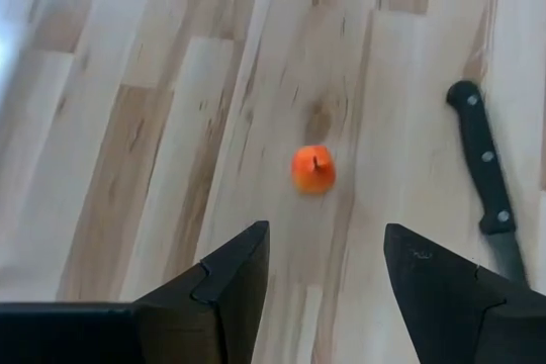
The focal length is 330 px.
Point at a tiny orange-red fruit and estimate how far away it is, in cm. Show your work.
Location: (312, 165)
Endpoints: (313, 146), (313, 193)
Span in the image = 193 - 146 = 47 px
Real span ≈ 3.0 cm
Distance = focal length · real span / span in the image = 330 · 3.0 / 47 = 21.1 cm
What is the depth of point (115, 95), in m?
0.246
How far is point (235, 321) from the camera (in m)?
0.070
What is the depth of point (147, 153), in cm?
23.6
